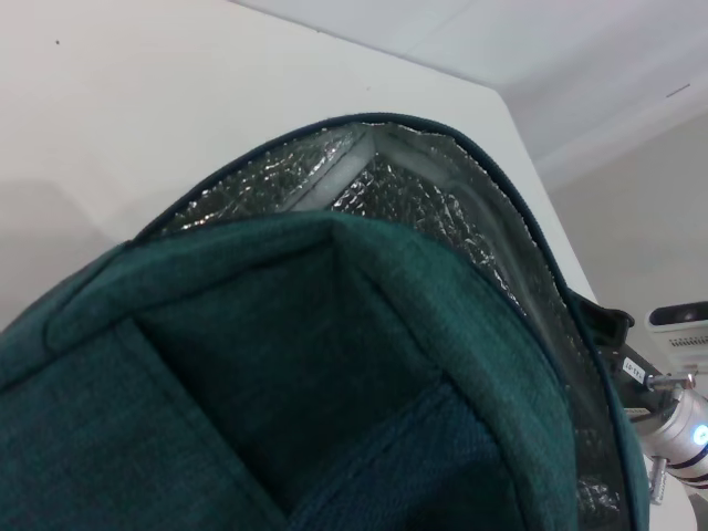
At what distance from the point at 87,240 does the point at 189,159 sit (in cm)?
9.4

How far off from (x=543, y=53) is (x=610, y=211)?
0.929 meters

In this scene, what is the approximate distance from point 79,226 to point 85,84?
0.283 feet

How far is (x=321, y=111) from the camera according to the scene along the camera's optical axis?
0.518 m

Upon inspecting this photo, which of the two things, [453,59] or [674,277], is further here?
[674,277]

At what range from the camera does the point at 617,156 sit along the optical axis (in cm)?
156.3

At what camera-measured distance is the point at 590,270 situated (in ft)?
5.465

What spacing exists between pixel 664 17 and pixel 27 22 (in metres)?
0.741

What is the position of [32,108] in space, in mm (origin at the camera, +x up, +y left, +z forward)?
(76, 149, 323)

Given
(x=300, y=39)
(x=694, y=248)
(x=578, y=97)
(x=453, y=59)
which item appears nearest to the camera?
(x=300, y=39)

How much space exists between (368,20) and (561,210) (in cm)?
121.6

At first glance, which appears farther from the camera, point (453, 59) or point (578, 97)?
point (578, 97)

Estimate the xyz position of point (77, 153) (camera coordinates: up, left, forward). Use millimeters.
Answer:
(56, 131, 332)

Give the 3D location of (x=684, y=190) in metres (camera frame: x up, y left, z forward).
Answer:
(0.175, -0.759, 1.531)

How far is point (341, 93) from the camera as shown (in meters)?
0.551

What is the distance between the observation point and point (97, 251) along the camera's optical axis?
31.6 centimetres

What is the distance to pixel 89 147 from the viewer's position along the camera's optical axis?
33.8cm

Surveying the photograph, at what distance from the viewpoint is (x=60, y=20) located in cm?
35.7

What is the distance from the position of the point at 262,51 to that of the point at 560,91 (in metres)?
0.581

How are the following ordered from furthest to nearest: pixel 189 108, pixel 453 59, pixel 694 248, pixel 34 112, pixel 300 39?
pixel 694 248 → pixel 453 59 → pixel 300 39 → pixel 189 108 → pixel 34 112

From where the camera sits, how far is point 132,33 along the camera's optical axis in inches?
15.55

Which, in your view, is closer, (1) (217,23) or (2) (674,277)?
(1) (217,23)

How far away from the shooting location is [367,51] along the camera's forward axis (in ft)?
2.016
